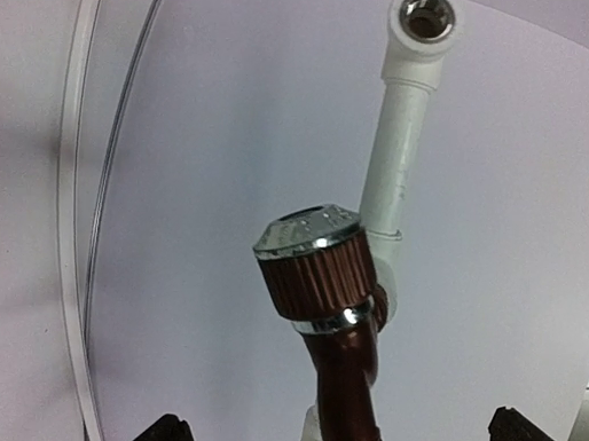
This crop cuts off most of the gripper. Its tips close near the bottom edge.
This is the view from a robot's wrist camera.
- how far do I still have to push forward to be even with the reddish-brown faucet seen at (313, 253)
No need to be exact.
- 0.04m.
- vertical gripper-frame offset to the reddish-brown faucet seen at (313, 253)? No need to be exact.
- 0.03m up.
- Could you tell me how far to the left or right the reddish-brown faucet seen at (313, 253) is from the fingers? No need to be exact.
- 0.01m to the left.
